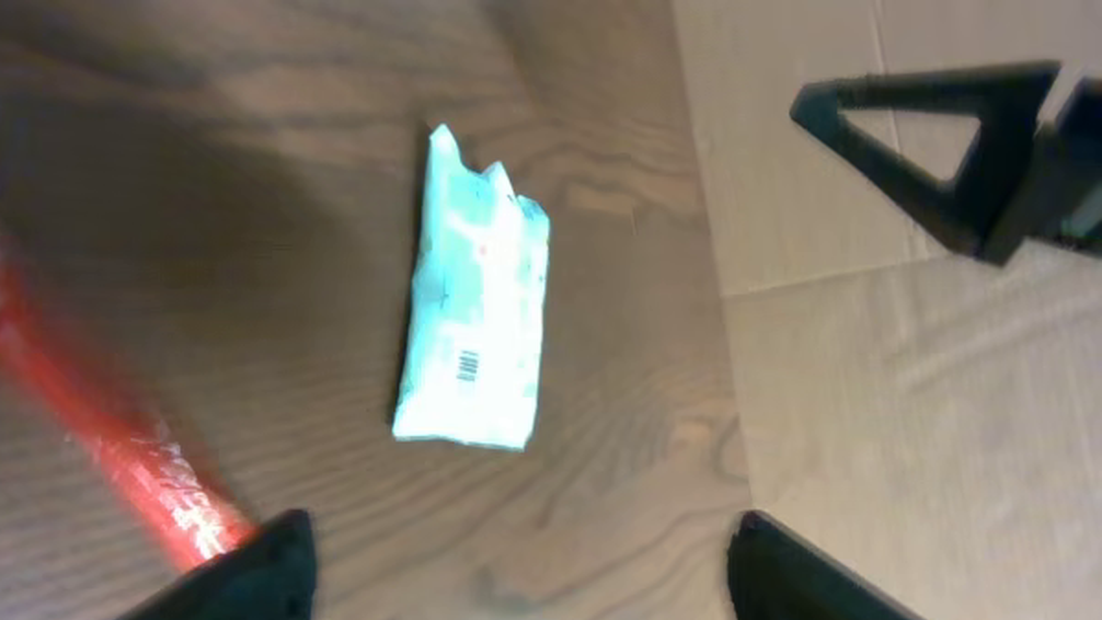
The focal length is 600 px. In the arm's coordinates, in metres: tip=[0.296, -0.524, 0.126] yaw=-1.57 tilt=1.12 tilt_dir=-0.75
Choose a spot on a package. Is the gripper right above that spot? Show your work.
Package: pixel (479, 284)
Where the gripper would land: (139, 514)
Offset right in the image ≈ 0.112 m
Offset up in the image ≈ 0.096 m
Image right, in the arm's axes = (cos(yaw), sin(yaw)) = (cos(-1.57), sin(-1.57)) = (0.001, -1.000)
Image up, in the arm's axes = (-sin(yaw), cos(yaw)) = (1.000, 0.001)
Move = offset right × image right + offset up × image up = 0.112 × (0.001, -1.000) + 0.096 × (1.000, 0.001) = (0.096, -0.112) m
Target = tip + move = (0.296, -0.524) + (0.096, -0.112) = (0.392, -0.636) m
Distance to move = √(0.096² + (-0.112)²) = 0.148 m
Lined up (within 0.02 m)? 0.148 ≥ 0.02, so no
